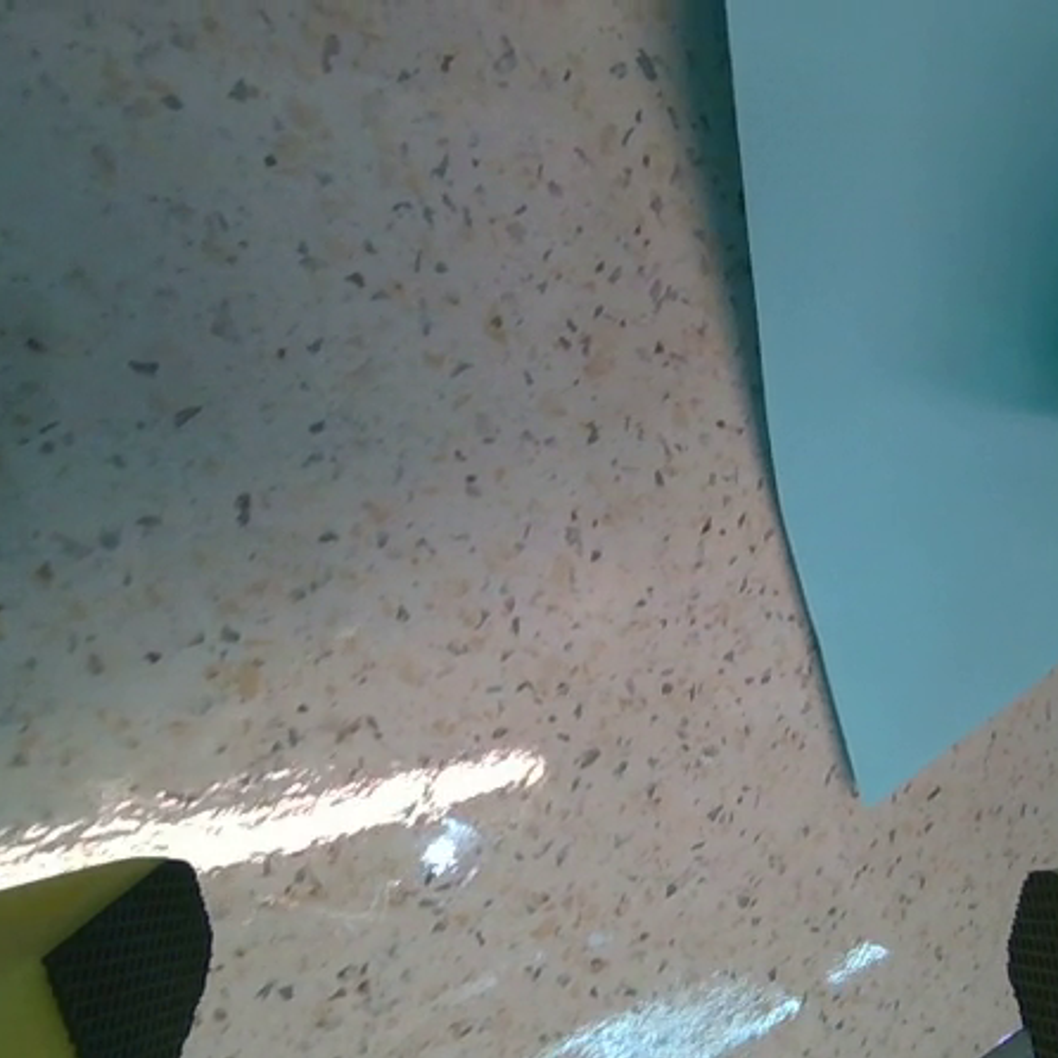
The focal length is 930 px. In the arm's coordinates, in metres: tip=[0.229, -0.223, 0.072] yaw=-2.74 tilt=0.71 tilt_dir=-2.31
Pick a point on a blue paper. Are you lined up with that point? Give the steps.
Blue paper: at (914, 131)
Going straight down, the gripper lands at: (361, 727)
Offset right in the picture: about 0.125 m
Offset up in the picture: about 0.103 m
Picture right, in the arm's axes = (cos(yaw), sin(yaw)) = (cos(-2.74), sin(-2.74)) = (-0.920, -0.391)
Picture up, in the arm's axes = (-sin(yaw), cos(yaw)) = (0.391, -0.920)
Move = offset right * picture right + offset up * picture up = 0.125 * (-0.920, -0.391) + 0.103 * (0.391, -0.920) = (-0.075, -0.144) m
New position = tip + move = (0.229, -0.223) + (-0.075, -0.144) = (0.154, -0.367) m
Length of the move = sqrt((-0.075)^2 + (-0.144)^2) = 0.162 m
Lined up (within 0.02 m)? 0.162 >= 0.02, so no
